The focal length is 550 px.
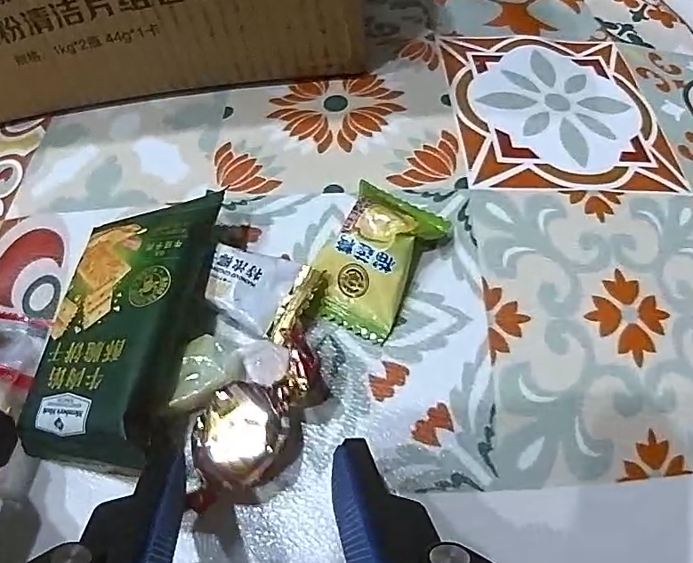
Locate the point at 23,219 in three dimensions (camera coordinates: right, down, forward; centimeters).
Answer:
(-13.0, -2.7, 19.5)

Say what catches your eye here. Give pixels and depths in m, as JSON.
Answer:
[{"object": "green cracker packet", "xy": [122, 335], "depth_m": 0.137}, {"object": "small white sachet", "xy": [250, 280], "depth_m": 0.157}, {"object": "shiny gold-and-red foil candy", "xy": [245, 437], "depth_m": 0.129}, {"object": "yellow-green packet", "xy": [370, 263], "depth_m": 0.157}]

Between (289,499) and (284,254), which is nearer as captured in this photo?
(289,499)

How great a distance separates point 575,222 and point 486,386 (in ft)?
0.222

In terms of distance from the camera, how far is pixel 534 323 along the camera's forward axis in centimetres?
15.4

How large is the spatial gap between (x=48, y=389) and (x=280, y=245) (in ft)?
0.278

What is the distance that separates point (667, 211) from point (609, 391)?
77 mm

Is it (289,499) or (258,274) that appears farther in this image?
(258,274)

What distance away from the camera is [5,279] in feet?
0.584

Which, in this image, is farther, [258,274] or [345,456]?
[258,274]

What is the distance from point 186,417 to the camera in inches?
5.46

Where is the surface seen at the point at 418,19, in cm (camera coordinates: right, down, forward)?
(3.9, -12.8, 24.7)

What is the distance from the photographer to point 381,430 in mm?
140

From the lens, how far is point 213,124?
21.3 centimetres

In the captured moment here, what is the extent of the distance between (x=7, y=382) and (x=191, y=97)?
0.470 feet

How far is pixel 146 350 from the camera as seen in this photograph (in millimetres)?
132

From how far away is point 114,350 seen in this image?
5.28 inches

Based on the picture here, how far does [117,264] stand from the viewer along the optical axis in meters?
0.154
